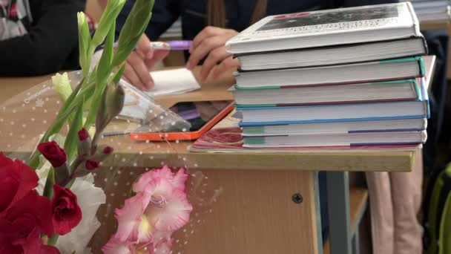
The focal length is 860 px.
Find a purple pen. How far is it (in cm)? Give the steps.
Pixel: (169, 45)
Endpoints: (114, 45), (191, 45)
Size in pixels = 191 - 114 = 77 px
True size: about 12.6 cm
Distance from the camera = focal length * true size / size in pixels = 860 * 12.6 / 77 = 140.7 cm
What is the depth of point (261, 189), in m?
1.03
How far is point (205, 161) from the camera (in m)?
0.98
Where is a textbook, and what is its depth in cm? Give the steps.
Pixel: (235, 142)
Endpoints: (188, 147), (420, 147)
Size in pixels = 420 - 188 = 232 px
True size: about 27.2 cm
Distance from the camera = focal length * true size / size in pixels = 860 * 27.2 / 232 = 100.8 cm
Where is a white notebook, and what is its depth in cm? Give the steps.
Pixel: (173, 82)
Endpoints: (147, 92), (196, 80)
Size in pixels = sqrt((196 - 147)^2 + (92 - 80)^2) = 50 px
True size: about 8.2 cm
Distance from the camera = focal length * true size / size in pixels = 860 * 8.2 / 50 = 141.0 cm
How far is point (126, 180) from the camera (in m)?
0.75
